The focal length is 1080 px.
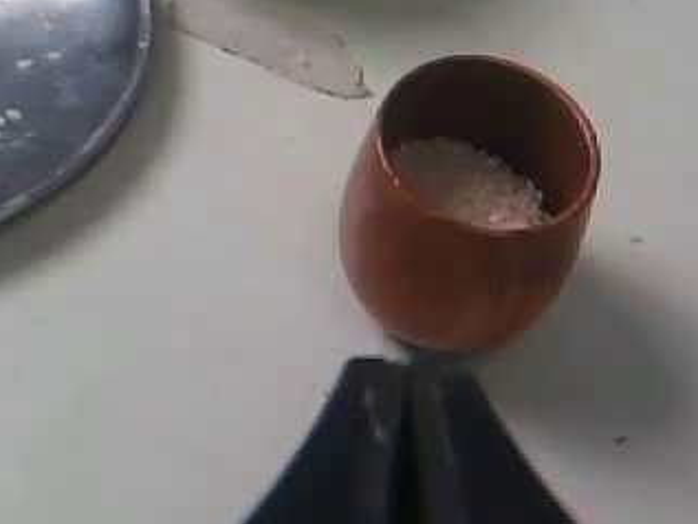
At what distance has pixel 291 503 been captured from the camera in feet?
0.289

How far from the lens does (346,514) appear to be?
0.283ft

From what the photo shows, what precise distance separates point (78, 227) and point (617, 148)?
0.653 feet

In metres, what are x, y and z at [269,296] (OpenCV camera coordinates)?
(-0.026, 0.011, 0.359)

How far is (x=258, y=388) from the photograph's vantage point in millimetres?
341

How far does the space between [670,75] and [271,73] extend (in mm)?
162

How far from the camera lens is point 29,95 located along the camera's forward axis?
38.5 cm

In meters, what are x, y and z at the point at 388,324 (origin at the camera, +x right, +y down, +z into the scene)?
(0.012, 0.019, 0.335)

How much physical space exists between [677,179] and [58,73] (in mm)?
231

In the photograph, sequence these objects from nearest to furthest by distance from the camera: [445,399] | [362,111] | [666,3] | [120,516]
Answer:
[445,399]
[120,516]
[362,111]
[666,3]

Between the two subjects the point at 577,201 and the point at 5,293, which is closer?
the point at 577,201

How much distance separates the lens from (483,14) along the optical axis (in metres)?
0.440

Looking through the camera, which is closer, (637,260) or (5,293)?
(5,293)

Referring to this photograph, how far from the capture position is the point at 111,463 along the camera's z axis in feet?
1.063

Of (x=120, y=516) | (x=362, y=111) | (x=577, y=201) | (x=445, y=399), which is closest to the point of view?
(x=445, y=399)

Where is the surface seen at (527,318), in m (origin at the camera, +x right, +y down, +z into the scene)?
(0.053, 0.017, 0.324)

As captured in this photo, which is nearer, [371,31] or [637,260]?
[637,260]

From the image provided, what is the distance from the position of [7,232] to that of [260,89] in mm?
104

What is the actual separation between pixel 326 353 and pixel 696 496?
0.122 m

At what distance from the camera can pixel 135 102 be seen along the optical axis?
39.4 cm

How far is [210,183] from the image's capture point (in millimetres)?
379

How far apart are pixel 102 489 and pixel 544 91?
17.1 cm

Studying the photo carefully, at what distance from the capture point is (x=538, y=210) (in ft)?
1.123
